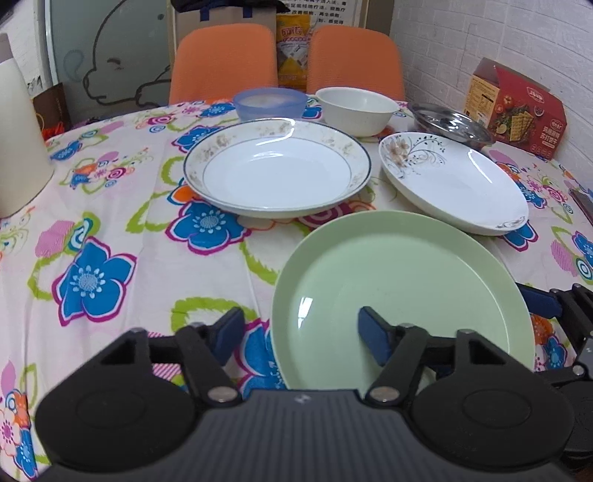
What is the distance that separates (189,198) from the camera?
23.9 centimetres

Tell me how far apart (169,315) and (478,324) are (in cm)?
21.0

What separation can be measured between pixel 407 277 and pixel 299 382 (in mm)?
109

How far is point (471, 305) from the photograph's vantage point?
0.174m

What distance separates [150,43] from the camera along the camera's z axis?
93.5cm

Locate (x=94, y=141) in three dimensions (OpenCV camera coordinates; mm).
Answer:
(-360, -179, 340)

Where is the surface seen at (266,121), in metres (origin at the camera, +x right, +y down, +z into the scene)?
(-0.047, -0.149, 0.303)

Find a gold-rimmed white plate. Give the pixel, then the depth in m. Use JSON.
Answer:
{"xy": [276, 167], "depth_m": 0.280}

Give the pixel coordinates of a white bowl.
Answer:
[356, 109]

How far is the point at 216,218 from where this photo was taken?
223 millimetres

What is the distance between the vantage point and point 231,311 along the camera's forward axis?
0.136 meters

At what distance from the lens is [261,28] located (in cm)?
67.4

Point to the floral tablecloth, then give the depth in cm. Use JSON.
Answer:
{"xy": [122, 230], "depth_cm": 20.5}

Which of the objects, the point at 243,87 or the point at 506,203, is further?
the point at 243,87

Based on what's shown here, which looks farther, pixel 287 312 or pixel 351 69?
pixel 351 69

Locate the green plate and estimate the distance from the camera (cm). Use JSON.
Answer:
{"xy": [400, 293], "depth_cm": 18.1}

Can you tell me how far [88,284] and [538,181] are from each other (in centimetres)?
61.7

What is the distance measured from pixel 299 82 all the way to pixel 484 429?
4.336ft

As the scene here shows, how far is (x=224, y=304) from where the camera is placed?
0.550 feet

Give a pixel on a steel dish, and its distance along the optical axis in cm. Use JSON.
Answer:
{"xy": [450, 124], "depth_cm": 36.7}

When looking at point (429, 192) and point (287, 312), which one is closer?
point (287, 312)

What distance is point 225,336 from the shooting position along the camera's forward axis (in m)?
0.117

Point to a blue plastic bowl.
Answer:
[271,103]
